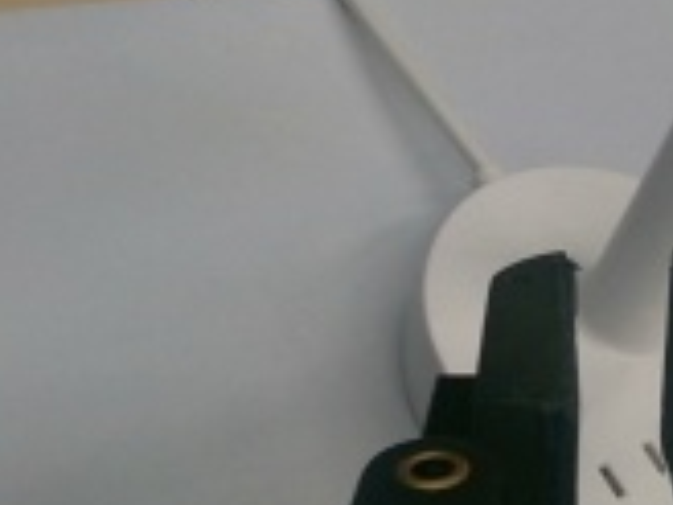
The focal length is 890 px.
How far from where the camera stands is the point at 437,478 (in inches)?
2.79

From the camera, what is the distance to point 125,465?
213 millimetres

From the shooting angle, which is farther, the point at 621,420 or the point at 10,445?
the point at 10,445

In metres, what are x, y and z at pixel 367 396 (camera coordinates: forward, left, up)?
(0.228, -0.009, -0.036)

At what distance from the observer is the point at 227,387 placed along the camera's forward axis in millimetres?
227

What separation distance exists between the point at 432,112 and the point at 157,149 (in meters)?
0.080

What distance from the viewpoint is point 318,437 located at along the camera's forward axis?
221 millimetres

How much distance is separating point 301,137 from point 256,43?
42 millimetres

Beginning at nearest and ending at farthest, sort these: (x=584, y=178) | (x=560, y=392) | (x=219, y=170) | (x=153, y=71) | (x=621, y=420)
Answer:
(x=560, y=392), (x=621, y=420), (x=584, y=178), (x=219, y=170), (x=153, y=71)

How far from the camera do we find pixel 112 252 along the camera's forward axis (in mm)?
248

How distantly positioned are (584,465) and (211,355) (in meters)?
0.097

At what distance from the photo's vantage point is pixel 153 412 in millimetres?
221

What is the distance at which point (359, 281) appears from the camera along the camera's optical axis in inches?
9.79

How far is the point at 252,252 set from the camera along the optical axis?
252 millimetres

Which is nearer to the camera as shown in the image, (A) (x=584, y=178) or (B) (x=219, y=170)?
(A) (x=584, y=178)

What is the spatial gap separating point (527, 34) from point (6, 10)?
6.96 inches

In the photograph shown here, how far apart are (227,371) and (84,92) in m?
0.101

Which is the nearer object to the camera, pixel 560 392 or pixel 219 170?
pixel 560 392

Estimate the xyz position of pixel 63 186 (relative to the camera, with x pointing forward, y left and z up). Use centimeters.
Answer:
(25.9, 7.0, 1.7)

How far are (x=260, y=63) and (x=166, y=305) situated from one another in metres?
0.094

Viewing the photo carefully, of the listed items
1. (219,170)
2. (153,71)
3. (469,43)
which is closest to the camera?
(219,170)

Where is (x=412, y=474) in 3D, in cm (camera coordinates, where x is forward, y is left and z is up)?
(7.1, -0.6, -1.8)

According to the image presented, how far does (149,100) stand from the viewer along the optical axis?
281mm
